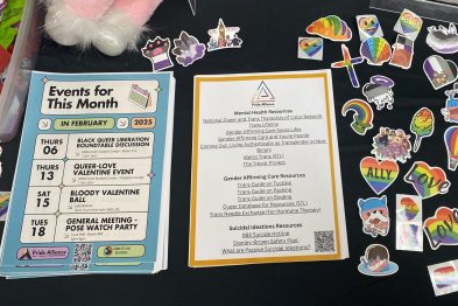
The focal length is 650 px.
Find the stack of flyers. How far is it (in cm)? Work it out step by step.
Pixel: (91, 178)
Endpoints: (61, 273), (124, 75)
Size in the image = √((124 - 61)² + (273 - 75)²) = 208 px
Actual size ≈ 22.1 cm
Distance from the camera = focal length × actual size / size in the image = 650 × 22.1 / 208 = 69.1 cm
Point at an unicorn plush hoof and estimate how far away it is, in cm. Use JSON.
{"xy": [65, 21], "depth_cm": 73.3}
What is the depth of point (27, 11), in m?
0.748
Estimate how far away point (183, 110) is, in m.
0.728
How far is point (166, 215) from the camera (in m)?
0.677
